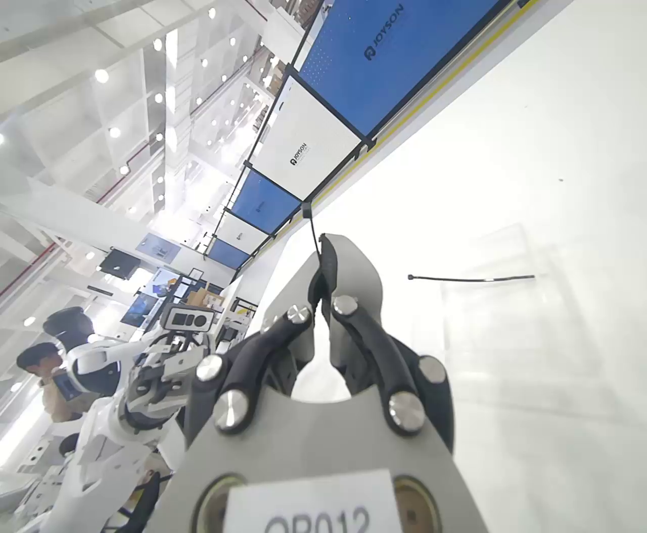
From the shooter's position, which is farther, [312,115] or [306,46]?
[312,115]

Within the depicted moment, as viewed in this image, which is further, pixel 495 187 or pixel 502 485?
pixel 495 187

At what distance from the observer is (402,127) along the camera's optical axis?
6.775 feet

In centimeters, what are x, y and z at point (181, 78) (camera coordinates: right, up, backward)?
(-380.8, 457.4, -582.6)

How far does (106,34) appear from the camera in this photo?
4764mm

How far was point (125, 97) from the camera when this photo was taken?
212.77 inches

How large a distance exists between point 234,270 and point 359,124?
4763 millimetres

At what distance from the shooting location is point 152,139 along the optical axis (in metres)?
6.180

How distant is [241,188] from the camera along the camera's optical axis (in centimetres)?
352.7

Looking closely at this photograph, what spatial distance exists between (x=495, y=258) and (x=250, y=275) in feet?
15.032

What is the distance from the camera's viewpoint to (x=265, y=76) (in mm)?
6362

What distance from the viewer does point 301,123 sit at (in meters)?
2.521

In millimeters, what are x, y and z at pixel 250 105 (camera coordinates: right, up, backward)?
(-2293, 4435, -6708)

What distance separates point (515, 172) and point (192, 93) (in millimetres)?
8185

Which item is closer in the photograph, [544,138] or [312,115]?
[544,138]

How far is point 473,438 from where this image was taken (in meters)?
0.160

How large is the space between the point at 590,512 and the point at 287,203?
373.2cm
